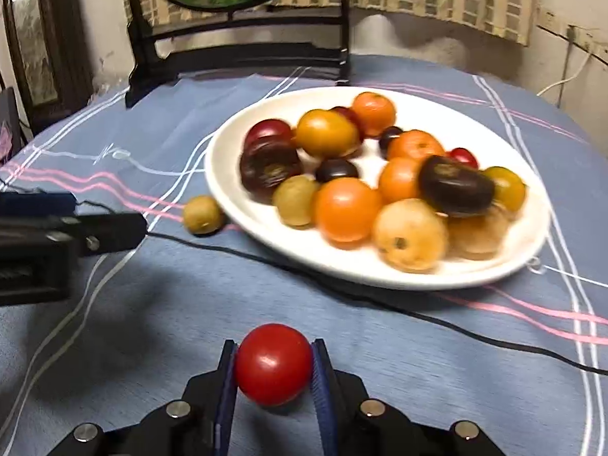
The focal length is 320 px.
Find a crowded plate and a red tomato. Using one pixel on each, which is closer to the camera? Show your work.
Crowded plate: pixel (228, 191), depth ≈ 18.6 cm
Red tomato: pixel (273, 364), depth ≈ 10.2 cm
Compare the depths: 10.2 < 18.6
Closer: red tomato
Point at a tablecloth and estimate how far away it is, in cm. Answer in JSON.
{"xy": [458, 396], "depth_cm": 11.6}
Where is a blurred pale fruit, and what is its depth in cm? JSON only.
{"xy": [479, 232], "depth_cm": 14.3}
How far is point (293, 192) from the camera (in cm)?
17.1
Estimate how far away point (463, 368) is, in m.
0.12
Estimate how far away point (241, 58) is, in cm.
40.2
